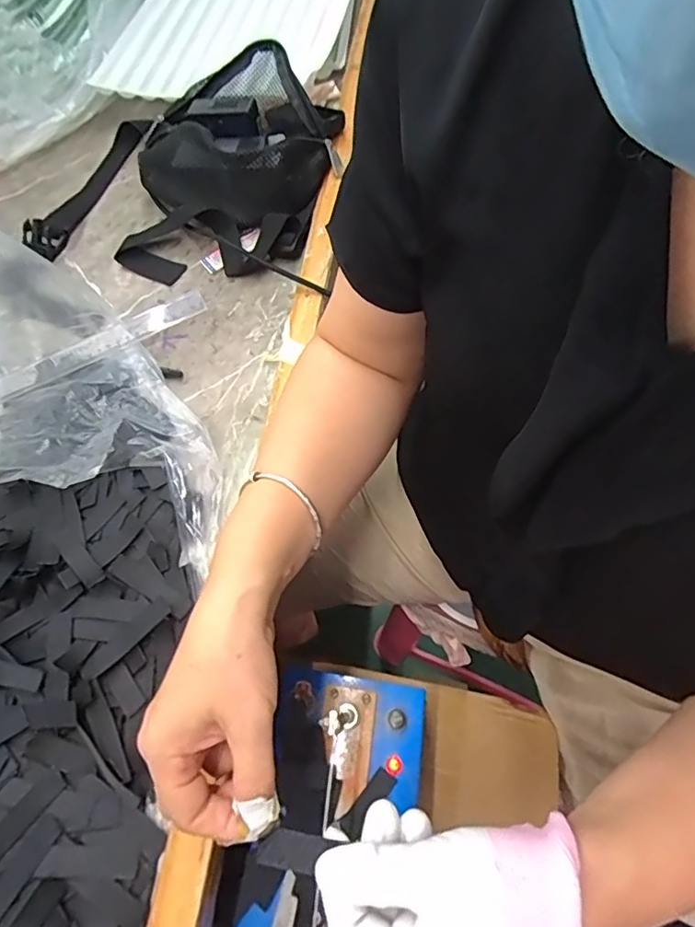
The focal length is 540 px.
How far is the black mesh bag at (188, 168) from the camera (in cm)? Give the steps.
Opposite edges: (23, 224), (310, 222)
True size ≈ 32.8 cm
Size in pixels = √((310 − 23)² + (224 − 222)²) = 287 px
Depth = focal length × true size ÷ size in pixels = 540 × 32.8 ÷ 287 = 61.7 cm
